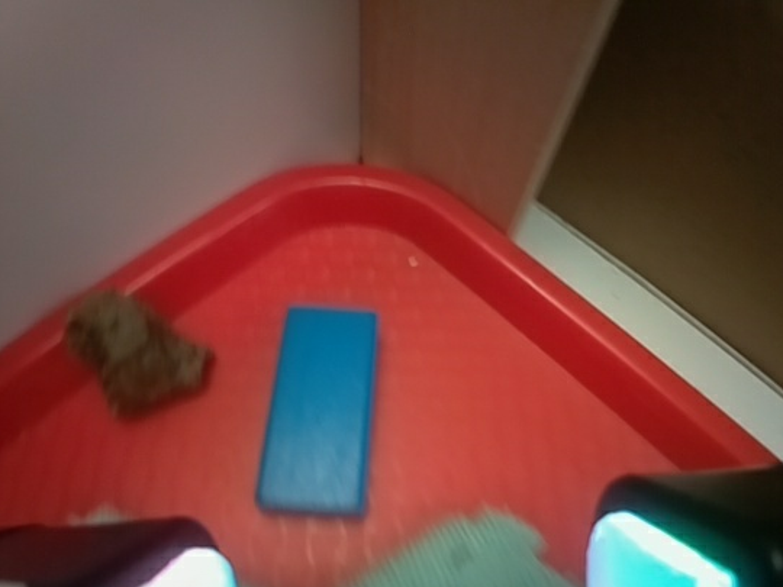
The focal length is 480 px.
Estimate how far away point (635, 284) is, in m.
0.189
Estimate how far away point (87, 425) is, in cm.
14.3
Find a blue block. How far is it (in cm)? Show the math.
Pixel: (315, 457)
Opposite edges: (310, 511), (324, 310)
Span in the image = sqrt((324 - 310)^2 + (511 - 310)^2) = 201 px
Physical span: about 6.3 cm
Depth = focal length * physical span / span in the image = 480 * 6.3 / 201 = 15.0 cm
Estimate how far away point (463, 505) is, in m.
0.144
